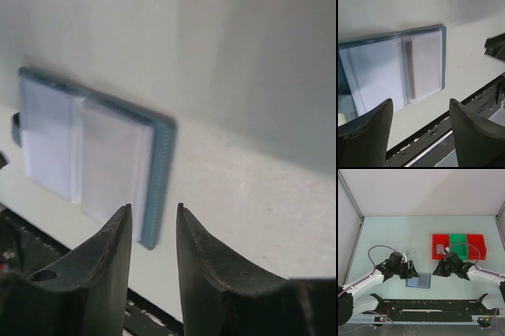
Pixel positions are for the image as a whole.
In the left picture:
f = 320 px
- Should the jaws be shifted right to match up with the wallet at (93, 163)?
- nope
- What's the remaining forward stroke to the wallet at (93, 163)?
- Looks like 79 millimetres.
